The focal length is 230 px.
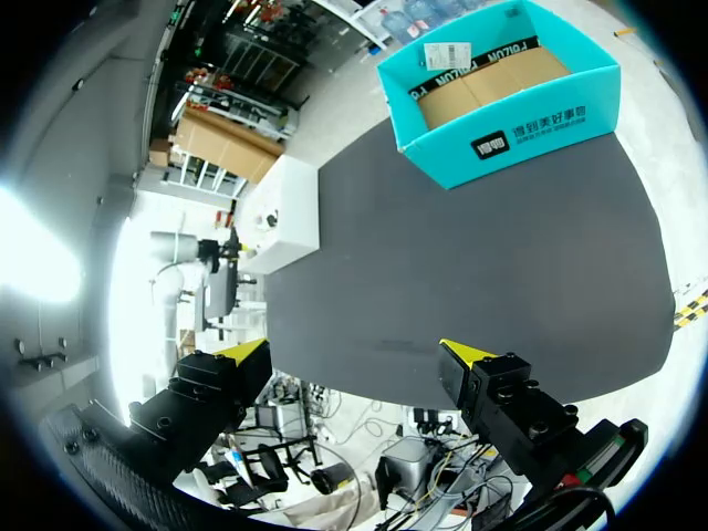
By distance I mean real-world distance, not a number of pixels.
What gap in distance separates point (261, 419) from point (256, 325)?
1.576m

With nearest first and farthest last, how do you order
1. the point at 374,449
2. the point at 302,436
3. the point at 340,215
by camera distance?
1. the point at 340,215
2. the point at 374,449
3. the point at 302,436

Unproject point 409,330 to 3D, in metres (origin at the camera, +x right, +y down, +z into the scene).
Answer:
(0.105, 0.135, 0.435)

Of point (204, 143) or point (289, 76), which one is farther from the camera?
point (289, 76)

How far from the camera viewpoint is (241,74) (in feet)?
10.281

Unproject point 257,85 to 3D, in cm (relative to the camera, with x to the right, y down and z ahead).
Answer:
(-165.9, -294.6, 286.5)

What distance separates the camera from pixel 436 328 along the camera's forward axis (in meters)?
0.395

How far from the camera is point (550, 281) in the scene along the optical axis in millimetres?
262

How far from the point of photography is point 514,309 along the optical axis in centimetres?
30.0

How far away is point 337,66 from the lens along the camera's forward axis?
2.612 m

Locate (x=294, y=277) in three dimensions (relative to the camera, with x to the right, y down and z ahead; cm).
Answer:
(-20.7, 5.5, 77.4)

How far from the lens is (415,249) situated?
1.493ft

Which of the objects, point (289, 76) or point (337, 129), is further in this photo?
point (289, 76)

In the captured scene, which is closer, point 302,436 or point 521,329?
point 521,329

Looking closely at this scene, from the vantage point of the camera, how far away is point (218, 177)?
14.027 ft

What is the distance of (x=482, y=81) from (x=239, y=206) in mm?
5257

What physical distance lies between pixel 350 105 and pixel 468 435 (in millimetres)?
2956

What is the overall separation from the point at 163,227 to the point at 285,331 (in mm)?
4823

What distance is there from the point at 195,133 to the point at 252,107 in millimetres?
971

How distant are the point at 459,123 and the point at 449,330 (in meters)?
0.330

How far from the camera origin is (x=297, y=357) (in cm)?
71.1

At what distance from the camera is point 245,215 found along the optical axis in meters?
0.910

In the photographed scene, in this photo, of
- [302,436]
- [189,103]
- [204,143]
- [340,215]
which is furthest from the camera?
[204,143]
